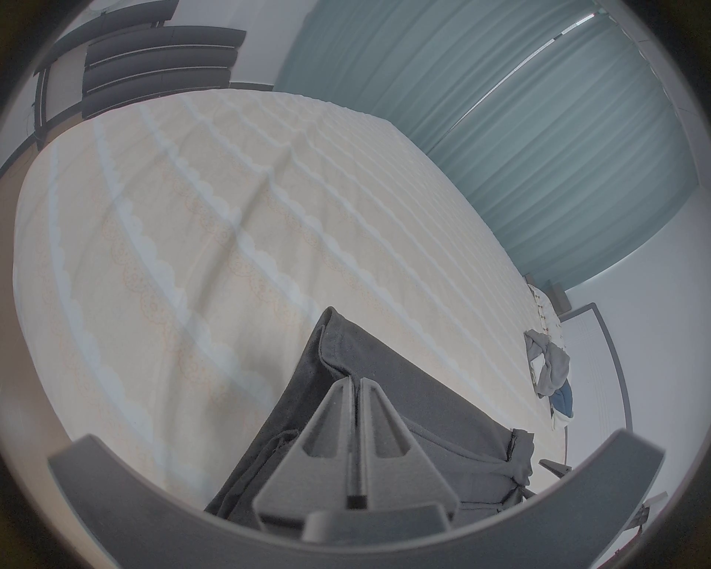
| viewer distance to pixel (262, 373) | 4.7 inches. |
| Distance (pixel (506, 155), pixel (221, 420)) | 67.0 inches. |
| pixel (221, 420) z-depth | 3.6 inches. |
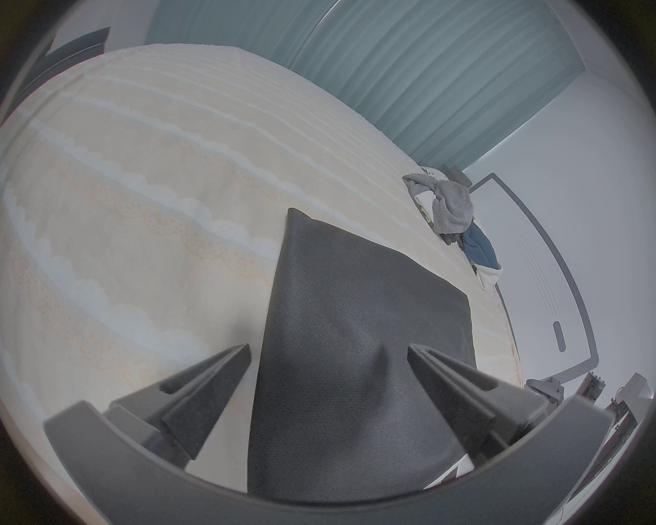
| viewer distance to pixel (308, 422) | 2.9 inches. |
| Distance (pixel (270, 247), pixel (264, 145)) | 5.5 inches. |
| pixel (474, 169) z-depth | 47.8 inches. |
